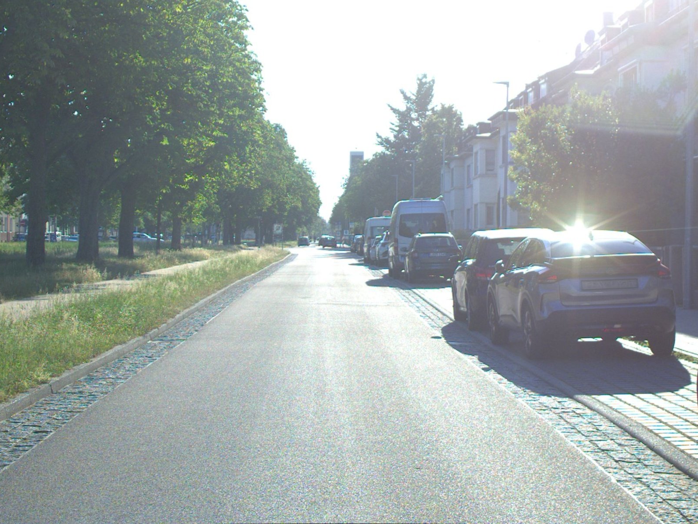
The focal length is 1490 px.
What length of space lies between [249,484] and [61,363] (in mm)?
7211

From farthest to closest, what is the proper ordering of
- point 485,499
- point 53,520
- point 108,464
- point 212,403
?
1. point 212,403
2. point 108,464
3. point 485,499
4. point 53,520

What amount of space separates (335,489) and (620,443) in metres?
3.09

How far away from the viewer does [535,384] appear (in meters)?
15.5

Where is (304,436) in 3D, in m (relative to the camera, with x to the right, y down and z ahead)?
(-0.33, 1.28, 11.08)

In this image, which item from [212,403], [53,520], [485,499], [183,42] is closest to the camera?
[53,520]

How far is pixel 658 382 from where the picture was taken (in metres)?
15.4

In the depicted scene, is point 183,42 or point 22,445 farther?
point 183,42

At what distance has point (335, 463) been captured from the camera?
9829 mm

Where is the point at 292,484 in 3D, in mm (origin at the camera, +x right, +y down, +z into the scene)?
(-344, 1334, 9045)

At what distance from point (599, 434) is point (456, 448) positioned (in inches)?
55.5

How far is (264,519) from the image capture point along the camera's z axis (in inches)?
314

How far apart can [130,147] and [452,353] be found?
3589 cm

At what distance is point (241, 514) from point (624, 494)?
2.38 metres

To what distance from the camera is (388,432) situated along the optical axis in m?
11.3

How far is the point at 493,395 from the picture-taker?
14214 mm

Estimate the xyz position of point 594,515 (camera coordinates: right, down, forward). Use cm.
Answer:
(135, 138, 821)

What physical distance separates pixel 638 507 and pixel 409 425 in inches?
134

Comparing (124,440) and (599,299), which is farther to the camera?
(599,299)

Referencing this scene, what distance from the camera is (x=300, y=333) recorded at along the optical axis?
2309cm

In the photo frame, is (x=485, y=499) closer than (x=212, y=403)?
Yes

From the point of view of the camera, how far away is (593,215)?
3762 centimetres

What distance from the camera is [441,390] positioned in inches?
575
